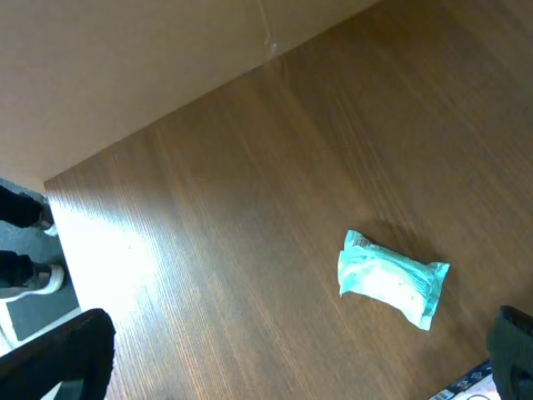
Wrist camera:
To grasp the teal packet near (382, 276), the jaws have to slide right.
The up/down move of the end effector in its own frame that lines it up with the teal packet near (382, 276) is 7 inches down.
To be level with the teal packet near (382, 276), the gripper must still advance 10 inches.
